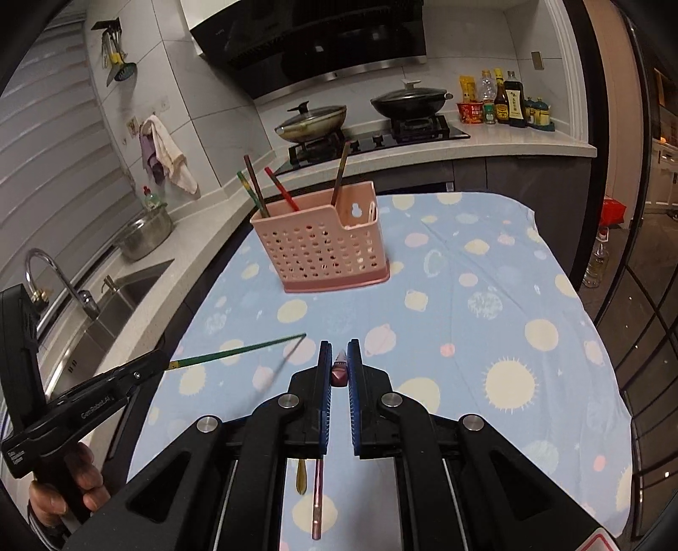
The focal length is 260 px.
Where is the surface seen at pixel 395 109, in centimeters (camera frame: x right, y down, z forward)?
(20.8, -66.8, 82.1)

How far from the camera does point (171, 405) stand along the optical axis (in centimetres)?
32.3

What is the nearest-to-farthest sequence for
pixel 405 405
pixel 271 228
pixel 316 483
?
1. pixel 405 405
2. pixel 316 483
3. pixel 271 228

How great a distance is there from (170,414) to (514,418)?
0.462 meters

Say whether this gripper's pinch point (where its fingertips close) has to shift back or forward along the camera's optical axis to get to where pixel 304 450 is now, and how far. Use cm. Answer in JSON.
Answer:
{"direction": "back", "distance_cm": 6.5}

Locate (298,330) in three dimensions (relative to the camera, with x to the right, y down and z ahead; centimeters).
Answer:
(-6.1, 6.7, 37.9)

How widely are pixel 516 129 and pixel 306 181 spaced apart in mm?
887

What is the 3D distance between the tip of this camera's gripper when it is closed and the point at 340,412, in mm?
173

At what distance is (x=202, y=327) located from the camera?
0.445m

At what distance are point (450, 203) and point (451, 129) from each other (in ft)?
1.863

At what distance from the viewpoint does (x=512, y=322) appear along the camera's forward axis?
283mm

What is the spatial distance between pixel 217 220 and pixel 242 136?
569mm

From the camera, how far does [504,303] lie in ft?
1.011

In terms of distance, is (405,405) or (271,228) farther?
(271,228)

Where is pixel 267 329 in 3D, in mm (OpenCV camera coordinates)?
(-115, 70, 398)

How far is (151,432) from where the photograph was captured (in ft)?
0.946

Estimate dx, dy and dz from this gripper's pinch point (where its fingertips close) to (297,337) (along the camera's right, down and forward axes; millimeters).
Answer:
(-64, 38, 240)

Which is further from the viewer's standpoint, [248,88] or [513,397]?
[248,88]

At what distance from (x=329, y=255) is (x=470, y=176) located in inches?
25.78

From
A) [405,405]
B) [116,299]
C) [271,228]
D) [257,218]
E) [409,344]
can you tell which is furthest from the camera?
[116,299]

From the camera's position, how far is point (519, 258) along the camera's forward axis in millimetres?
357

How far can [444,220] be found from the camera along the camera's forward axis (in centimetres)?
49.3

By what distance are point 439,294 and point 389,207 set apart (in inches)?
11.33

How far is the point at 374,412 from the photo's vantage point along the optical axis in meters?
0.075

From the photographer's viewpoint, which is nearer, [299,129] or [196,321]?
[196,321]

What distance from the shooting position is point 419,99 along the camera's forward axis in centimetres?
74.1

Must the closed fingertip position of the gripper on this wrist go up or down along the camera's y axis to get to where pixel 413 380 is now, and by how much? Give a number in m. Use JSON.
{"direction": "down", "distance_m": 0.070}
